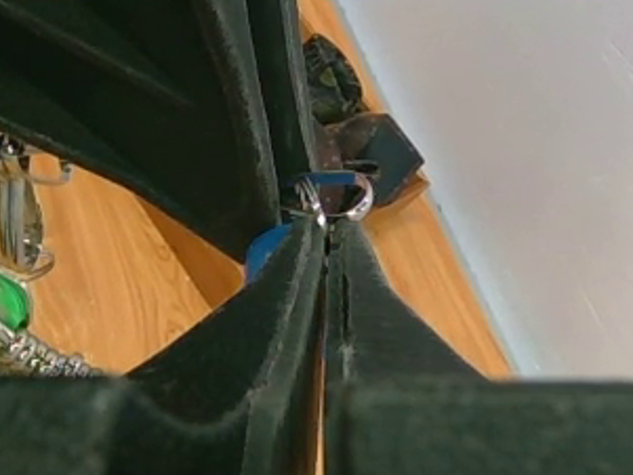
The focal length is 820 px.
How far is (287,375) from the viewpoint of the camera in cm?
8.2

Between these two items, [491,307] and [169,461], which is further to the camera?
[491,307]

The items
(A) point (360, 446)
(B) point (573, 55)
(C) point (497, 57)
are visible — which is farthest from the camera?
(C) point (497, 57)

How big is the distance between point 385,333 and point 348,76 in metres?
0.666

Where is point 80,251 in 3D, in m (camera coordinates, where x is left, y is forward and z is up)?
(0.159, 0.570, -0.008)

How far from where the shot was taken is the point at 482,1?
811mm

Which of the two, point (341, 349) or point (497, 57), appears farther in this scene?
point (497, 57)

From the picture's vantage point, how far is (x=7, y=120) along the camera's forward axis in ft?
0.462

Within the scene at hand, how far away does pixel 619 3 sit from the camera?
703mm

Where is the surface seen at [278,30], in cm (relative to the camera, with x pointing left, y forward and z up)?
(0.7, 14.2, 3.7)

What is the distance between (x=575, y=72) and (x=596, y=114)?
46 mm

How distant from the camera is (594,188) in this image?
733mm

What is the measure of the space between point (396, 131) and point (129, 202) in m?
0.236

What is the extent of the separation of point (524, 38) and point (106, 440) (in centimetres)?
79.9

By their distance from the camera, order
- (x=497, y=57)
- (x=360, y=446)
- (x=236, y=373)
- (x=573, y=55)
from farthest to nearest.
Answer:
(x=497, y=57)
(x=573, y=55)
(x=236, y=373)
(x=360, y=446)

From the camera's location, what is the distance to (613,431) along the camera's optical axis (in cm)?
3.3

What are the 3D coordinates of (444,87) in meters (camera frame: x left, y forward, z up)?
(-0.137, 0.853, 0.160)

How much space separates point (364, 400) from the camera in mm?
34

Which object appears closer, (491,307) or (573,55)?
(573,55)

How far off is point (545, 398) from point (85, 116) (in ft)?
0.420

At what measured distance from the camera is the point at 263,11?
0.139m

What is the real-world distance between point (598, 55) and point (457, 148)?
0.180 meters

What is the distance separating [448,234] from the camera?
82.8 cm
